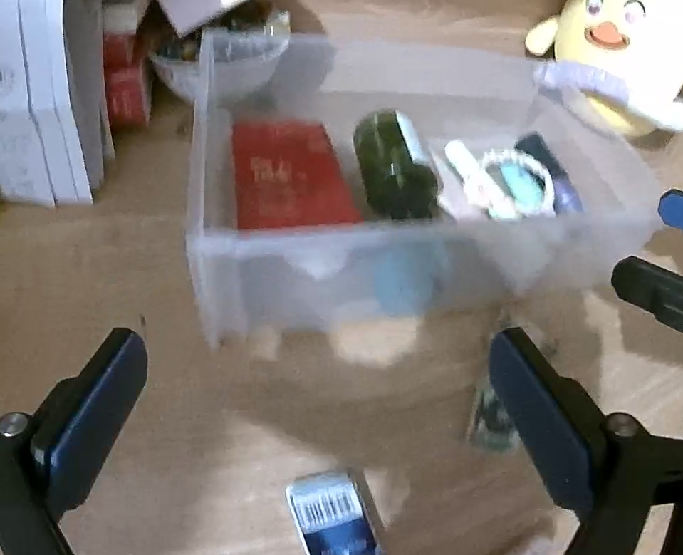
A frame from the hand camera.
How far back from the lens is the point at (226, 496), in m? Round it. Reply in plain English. In camera coordinates, the point at (226, 496) has a depth of 0.16 meters.
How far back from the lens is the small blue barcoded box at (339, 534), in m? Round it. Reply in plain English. In camera coordinates, the small blue barcoded box at (339, 534) has a depth of 0.15 meters.
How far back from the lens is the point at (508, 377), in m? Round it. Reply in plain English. In camera coordinates, the point at (508, 377) has a depth of 0.10 meters.
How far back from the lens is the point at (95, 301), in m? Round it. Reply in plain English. In camera coordinates, the point at (95, 301) has a depth of 0.20 meters.
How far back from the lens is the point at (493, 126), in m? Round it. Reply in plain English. In camera coordinates, the point at (493, 126) has a depth of 0.33 meters.
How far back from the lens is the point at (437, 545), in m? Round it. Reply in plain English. In camera coordinates, the point at (437, 545) has a depth of 0.16 meters.
